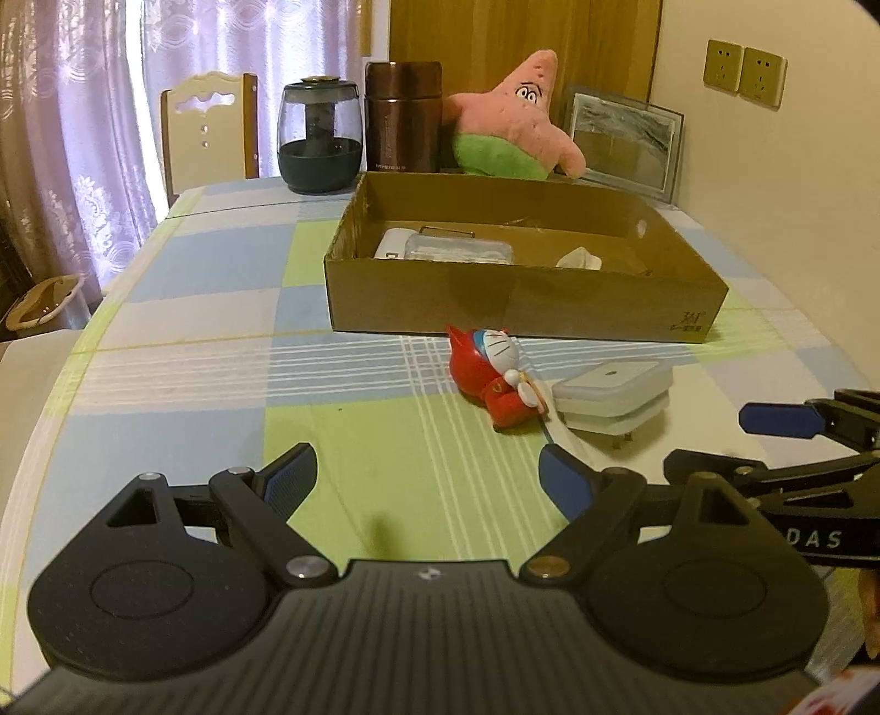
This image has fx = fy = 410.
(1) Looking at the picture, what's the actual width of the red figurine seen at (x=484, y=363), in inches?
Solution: 1.6 in
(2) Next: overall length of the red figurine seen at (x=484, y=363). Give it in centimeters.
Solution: 6.4 cm
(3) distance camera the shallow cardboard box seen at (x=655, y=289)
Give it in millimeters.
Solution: 283 mm
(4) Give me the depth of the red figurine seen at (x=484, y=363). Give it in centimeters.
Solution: 24.3 cm
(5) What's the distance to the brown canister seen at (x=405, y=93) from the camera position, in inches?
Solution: 18.5 in
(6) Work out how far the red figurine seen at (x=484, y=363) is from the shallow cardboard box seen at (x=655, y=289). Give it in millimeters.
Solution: 159 mm
